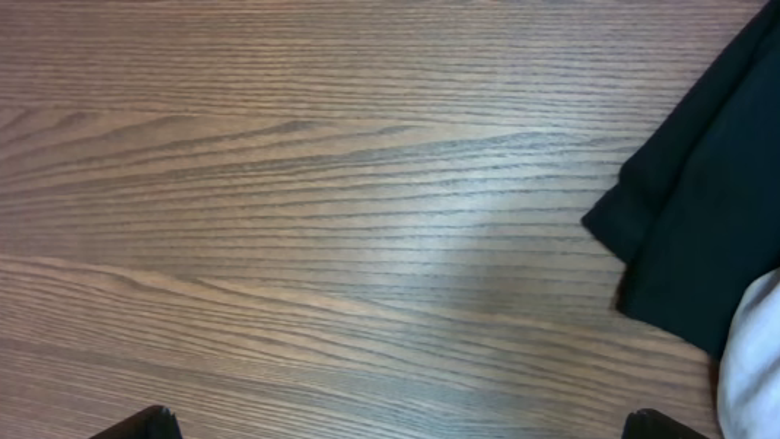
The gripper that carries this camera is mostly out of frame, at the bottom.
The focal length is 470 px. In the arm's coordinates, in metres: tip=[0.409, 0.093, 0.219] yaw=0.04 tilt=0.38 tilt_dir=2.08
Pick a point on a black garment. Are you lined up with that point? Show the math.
Black garment: pixel (745, 165)
Spot straight below the gripper: (462, 283)
Gap right in the picture: about 0.156 m
Gap up in the picture: about 0.074 m
Picture right, in the arm's axes = (cos(yaw), sin(yaw)) = (cos(0.04), sin(0.04)) = (0.999, 0.040)
Picture up, in the arm's axes = (-sin(yaw), cos(yaw)) = (-0.040, 0.999)
Move = gap right * picture right + gap up * picture up = 0.156 * (0.999, 0.040) + 0.074 * (-0.040, 0.999) = (0.153, 0.080) m
Target = tip + move = (0.409, 0.093) + (0.153, 0.080) = (0.562, 0.173) m
Distance to move = sqrt(0.153^2 + 0.080^2) = 0.173 m
Lined up (within 0.02 m)? 0.173 >= 0.02, so no
